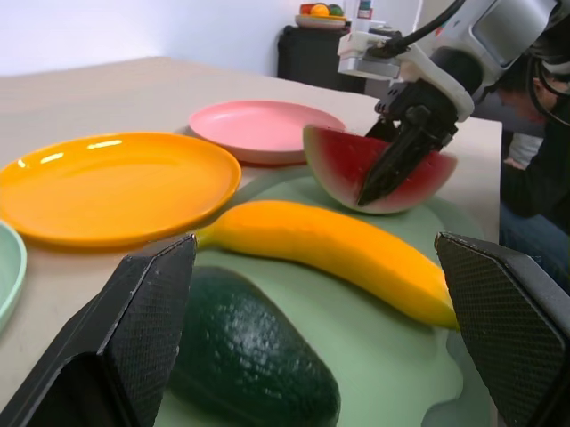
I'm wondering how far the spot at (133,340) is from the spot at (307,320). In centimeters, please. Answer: About 14.8 cm
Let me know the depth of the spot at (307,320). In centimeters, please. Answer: About 20.0 cm
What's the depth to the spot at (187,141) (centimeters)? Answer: About 38.3 cm
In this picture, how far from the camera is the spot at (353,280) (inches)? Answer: About 8.6 in
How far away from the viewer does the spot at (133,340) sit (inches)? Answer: About 2.5 in
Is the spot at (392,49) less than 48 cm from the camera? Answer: Yes
